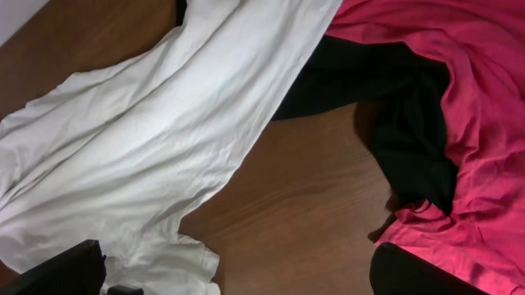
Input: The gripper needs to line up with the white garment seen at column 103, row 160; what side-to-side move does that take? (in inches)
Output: left by 8
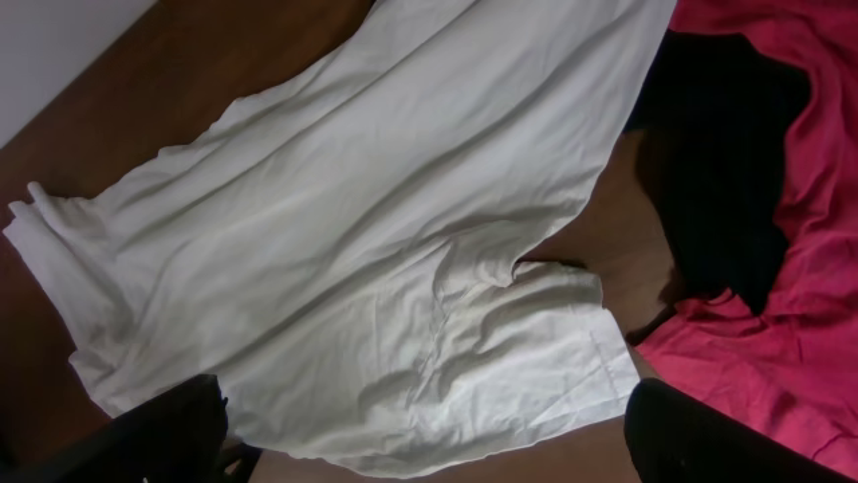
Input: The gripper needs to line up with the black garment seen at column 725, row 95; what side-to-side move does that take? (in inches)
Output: right by 8
